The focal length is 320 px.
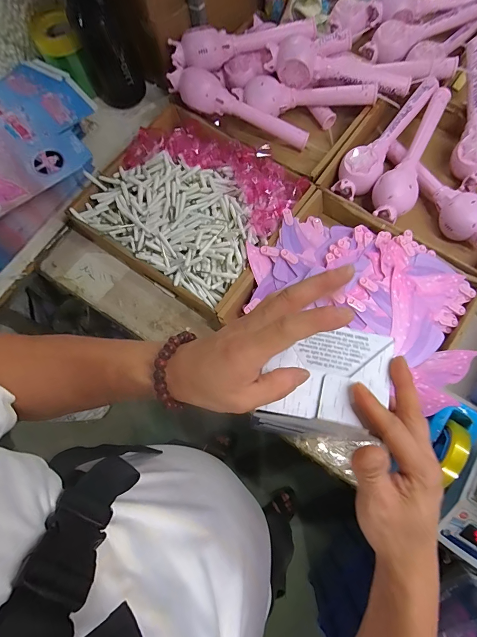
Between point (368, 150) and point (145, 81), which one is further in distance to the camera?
point (145, 81)

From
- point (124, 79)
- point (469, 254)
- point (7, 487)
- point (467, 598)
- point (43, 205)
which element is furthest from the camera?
point (124, 79)

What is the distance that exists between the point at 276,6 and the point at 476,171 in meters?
0.626

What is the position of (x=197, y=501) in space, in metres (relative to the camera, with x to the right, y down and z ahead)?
(-0.036, 0.177, 0.295)

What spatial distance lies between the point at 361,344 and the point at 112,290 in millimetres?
561

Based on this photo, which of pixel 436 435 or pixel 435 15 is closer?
pixel 436 435

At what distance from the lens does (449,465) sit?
39.8 cm

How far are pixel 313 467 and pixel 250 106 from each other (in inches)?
43.66

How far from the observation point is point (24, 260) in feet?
2.409

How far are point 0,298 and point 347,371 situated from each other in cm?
72.1

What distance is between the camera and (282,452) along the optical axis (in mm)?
1186

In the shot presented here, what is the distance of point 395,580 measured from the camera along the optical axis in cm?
19.0

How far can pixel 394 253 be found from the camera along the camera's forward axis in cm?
58.2

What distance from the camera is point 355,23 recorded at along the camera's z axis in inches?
33.15

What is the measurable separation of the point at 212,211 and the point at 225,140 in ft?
0.583

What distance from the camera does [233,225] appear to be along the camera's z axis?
66.5cm

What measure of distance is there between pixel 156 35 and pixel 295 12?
1.095 feet

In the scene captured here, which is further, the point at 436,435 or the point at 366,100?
the point at 366,100

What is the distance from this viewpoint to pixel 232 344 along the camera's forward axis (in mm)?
217

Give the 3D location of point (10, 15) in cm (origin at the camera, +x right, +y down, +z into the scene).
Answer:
(-45.1, -60.2, 78.3)

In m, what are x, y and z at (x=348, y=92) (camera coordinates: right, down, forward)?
(0.249, -0.481, 0.738)

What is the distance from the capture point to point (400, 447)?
0.681 feet

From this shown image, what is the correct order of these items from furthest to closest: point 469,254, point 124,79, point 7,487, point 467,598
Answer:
point 124,79 > point 469,254 > point 467,598 > point 7,487
